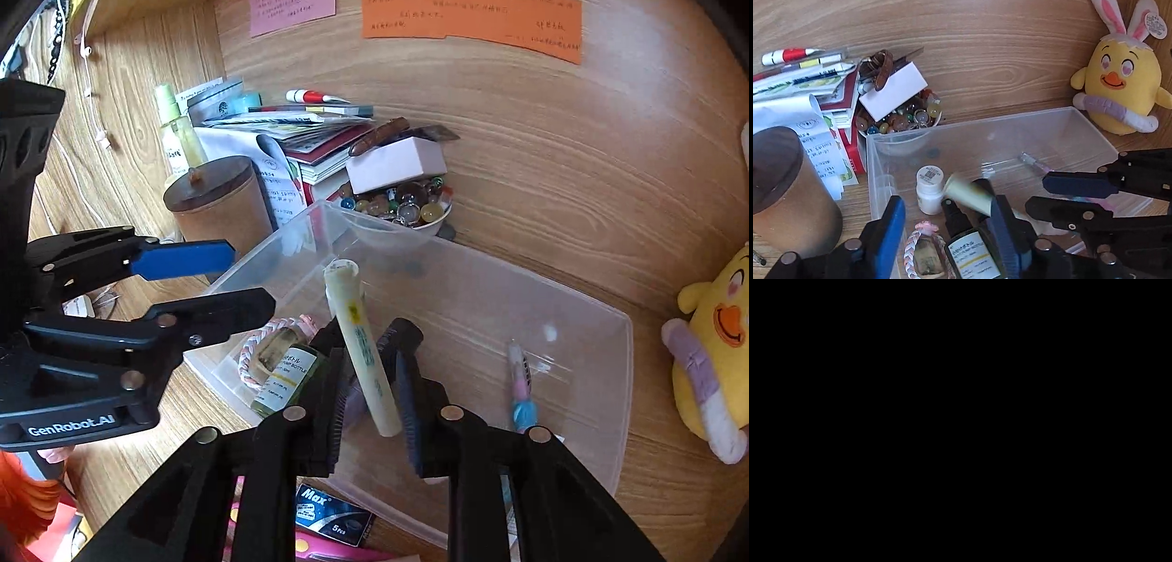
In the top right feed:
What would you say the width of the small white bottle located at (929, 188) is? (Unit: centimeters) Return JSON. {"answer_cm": 2.5}
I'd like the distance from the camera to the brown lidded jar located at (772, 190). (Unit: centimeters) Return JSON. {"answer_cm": 11.5}
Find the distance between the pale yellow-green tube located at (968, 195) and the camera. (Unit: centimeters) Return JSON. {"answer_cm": 20.1}
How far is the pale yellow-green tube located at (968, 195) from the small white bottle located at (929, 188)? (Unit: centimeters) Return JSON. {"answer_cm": 3.5}
